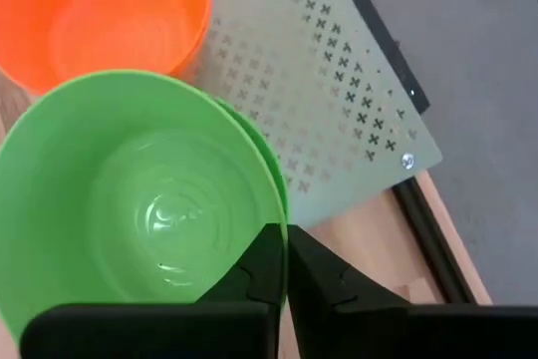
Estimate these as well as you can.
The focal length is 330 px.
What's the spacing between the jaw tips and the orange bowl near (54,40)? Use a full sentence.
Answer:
The orange bowl near (54,40) sits 7.0 in from the gripper's fingertips.
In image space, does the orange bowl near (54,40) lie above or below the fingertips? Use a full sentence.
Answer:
In the image, the orange bowl near (54,40) is above the fingertips.
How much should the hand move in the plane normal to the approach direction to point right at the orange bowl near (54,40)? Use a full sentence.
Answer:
To line the gripper up with the orange bowl near (54,40) in its own frame, it should move 4.9 in to the left and 2.6 in up.
